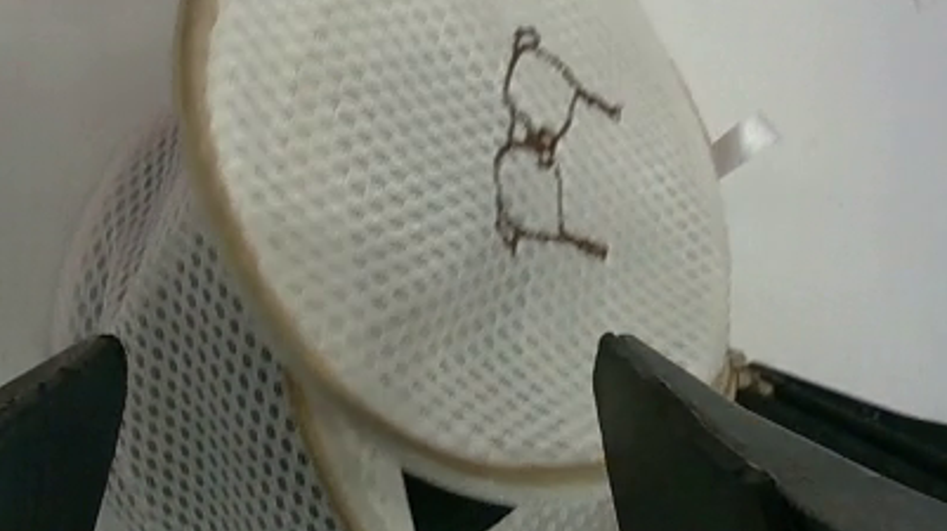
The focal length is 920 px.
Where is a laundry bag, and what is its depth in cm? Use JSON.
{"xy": [426, 175], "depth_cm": 18.2}
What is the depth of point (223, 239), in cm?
15.5
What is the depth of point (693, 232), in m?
0.230
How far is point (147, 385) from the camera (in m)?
0.190
